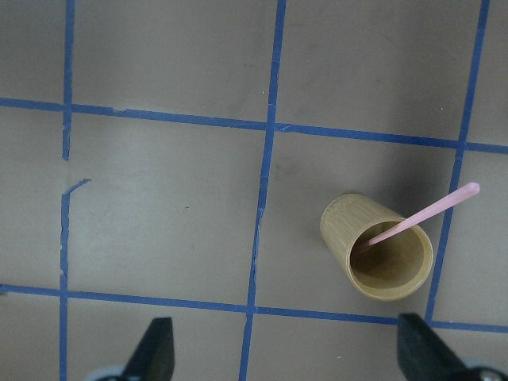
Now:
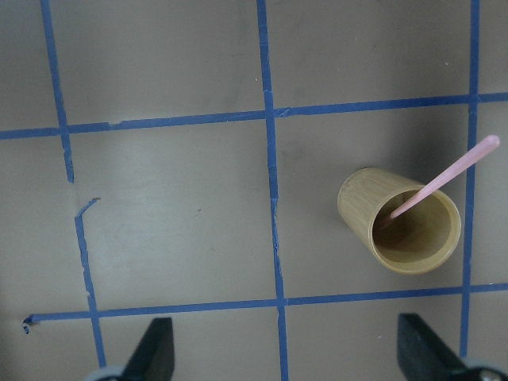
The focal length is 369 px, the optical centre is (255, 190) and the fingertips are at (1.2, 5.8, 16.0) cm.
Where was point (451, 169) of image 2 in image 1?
[432, 207]
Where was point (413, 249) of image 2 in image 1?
[385, 277]
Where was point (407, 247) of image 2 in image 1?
[380, 274]
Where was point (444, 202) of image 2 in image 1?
[421, 237]
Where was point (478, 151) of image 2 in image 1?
[459, 194]
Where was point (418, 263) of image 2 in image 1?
[388, 291]
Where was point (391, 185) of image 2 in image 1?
[374, 213]
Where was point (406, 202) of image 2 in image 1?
[385, 232]
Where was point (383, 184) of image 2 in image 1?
[367, 211]
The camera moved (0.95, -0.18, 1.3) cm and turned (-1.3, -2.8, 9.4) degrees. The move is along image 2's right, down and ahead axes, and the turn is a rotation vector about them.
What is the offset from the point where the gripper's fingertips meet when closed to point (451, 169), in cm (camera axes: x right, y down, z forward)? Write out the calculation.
In image 1: (432, 207)
Lens distortion: small
Without the rotation = (432, 207) rotated by (1.3, 2.8, -9.4) degrees = (454, 168)
Parallax in x = 454 - 451 = 3 px, too small to triangulate
Depth by eye ~ 26.7 cm
Right of the camera = (x - centre x) * depth / focal length = (451 - 255) * 26.7 / 369 = 14.2 cm
Down from the camera = (y - centre y) * depth / focal length = (169 - 190) * 26.7 / 369 = -1.5 cm
From the fingertips = (right, down, depth) - fingertips = (14.2, -1.5, 26.7) - (1.2, 5.8, 16.0) = (13.0, -7.3, 10.7) cm
Between the fingers? no
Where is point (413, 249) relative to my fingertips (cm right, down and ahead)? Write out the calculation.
In image 1: (385, 277)
Lens distortion: small
Without the rotation = (385, 277) rotated by (1.3, 2.8, -9.4) degrees = (417, 246)
Parallax in x = 417 - 413 = 4 px, too small to triangulate
Depth by eye ~ 37.1 cm
Right of the camera = (x - centre x) * depth / focal length = (413 - 255) * 37.1 / 369 = 15.9 cm
Down from the camera = (y - centre y) * depth / focal length = (249 - 190) * 37.1 / 369 = 5.9 cm
From the fingertips = (right, down, depth) - fingertips = (15.9, 5.9, 37.1) - (1.2, 5.8, 16.0) = (14.7, 0.1, 21.1) cm
Between the fingers? no
